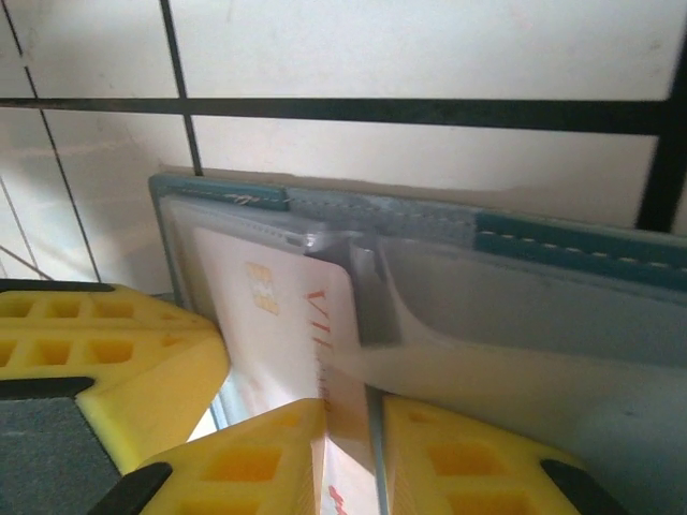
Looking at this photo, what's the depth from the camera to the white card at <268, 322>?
Around 11.0 cm.
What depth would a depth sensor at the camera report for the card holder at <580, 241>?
Around 6.0 cm.
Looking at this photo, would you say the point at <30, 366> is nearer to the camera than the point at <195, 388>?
yep
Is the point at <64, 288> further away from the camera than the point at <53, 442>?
yep
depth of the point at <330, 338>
9.8 cm or so.
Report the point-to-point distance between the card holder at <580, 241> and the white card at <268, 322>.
7.5 cm or so.
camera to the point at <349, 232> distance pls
Estimated at 8.8 cm.
